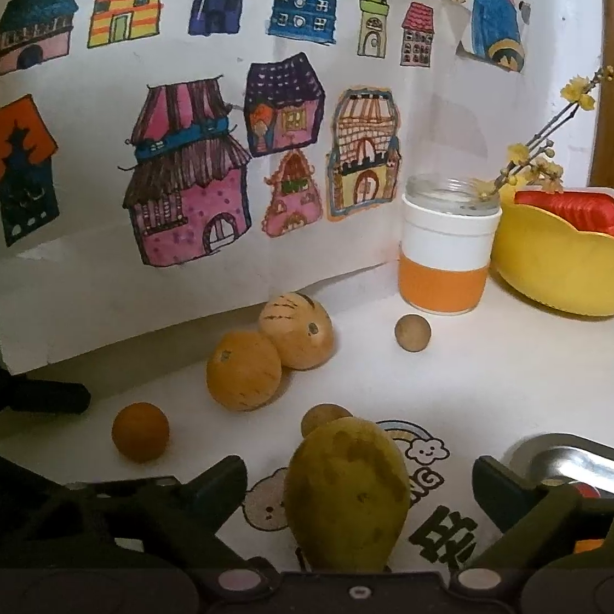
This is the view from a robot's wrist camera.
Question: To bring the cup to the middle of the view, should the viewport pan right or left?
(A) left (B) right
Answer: B

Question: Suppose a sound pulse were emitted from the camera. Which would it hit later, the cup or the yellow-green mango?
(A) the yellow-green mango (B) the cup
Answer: B

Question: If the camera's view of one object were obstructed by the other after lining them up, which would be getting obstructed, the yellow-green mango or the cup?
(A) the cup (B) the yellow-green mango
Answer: A

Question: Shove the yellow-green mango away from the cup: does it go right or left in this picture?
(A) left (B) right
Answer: A

